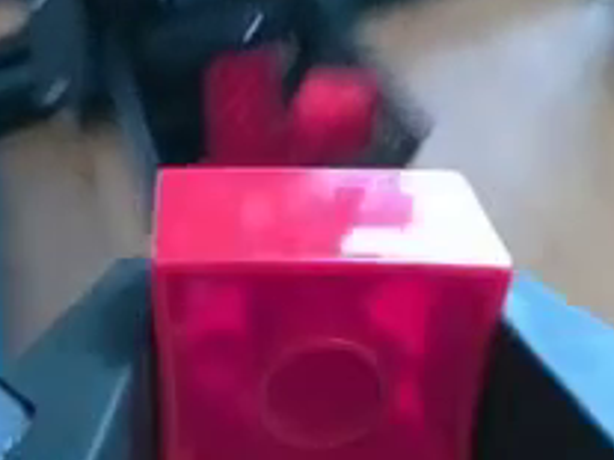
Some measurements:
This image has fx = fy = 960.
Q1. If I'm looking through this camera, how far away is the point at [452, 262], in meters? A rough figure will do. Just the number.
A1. 0.08

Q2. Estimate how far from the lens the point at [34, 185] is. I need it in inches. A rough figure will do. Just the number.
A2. 19

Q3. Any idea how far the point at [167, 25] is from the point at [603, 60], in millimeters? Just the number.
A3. 218

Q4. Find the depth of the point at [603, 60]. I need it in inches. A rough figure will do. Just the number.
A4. 19

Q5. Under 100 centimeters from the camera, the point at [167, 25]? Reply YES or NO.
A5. YES

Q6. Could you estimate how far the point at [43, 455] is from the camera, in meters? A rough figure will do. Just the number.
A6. 0.06

